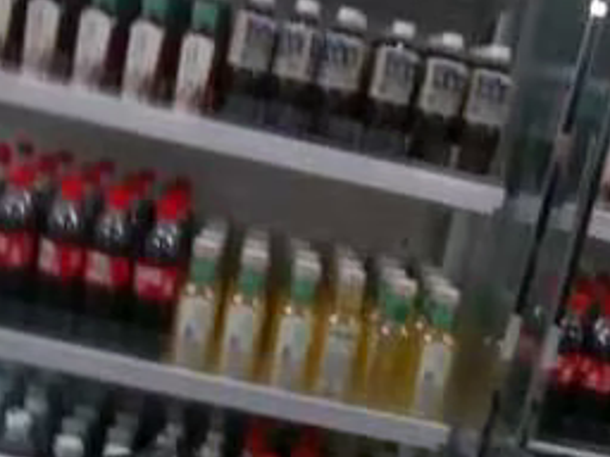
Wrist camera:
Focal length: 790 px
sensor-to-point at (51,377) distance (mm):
1316
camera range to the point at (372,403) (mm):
1163
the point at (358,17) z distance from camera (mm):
1153
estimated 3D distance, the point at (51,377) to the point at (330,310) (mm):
511
